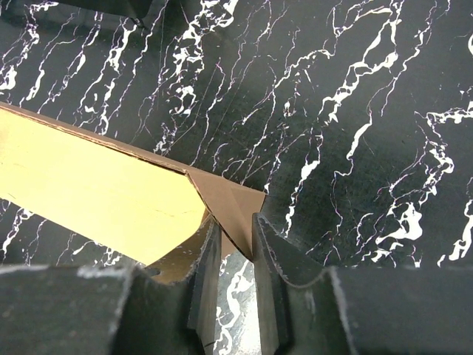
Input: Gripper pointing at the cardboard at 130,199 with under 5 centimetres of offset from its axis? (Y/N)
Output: N.
